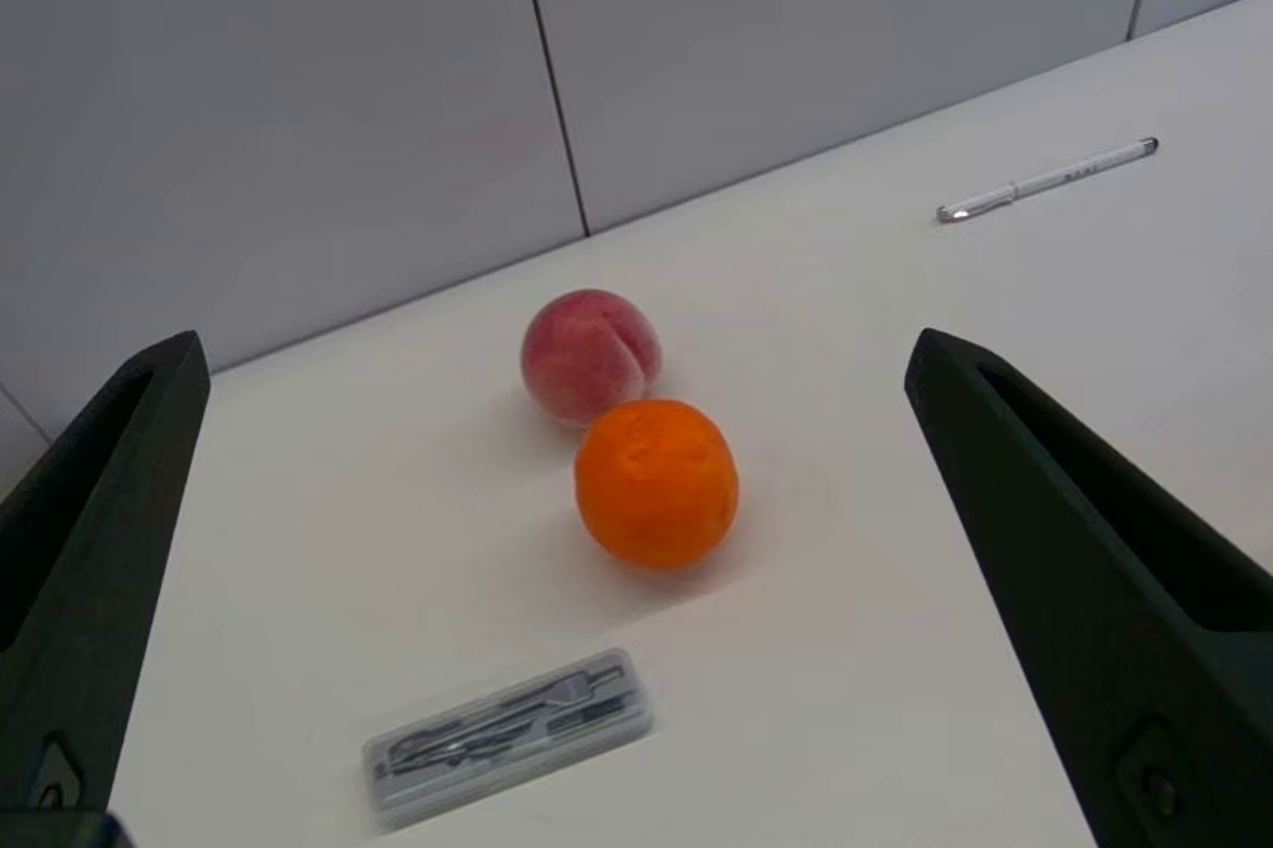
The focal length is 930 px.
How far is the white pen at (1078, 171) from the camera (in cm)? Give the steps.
Physical size ≈ 14.5 cm
Edge pixels: (936, 219), (1160, 144)
Apparent size = sqrt((1160 - 936)^2 + (219 - 144)^2) = 236 px
Depth = focal length * physical size / apparent size = 930 * 14.5 / 236 = 57.1 cm
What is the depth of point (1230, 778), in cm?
6.7
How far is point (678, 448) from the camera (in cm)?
41.1
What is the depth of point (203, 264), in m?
0.586
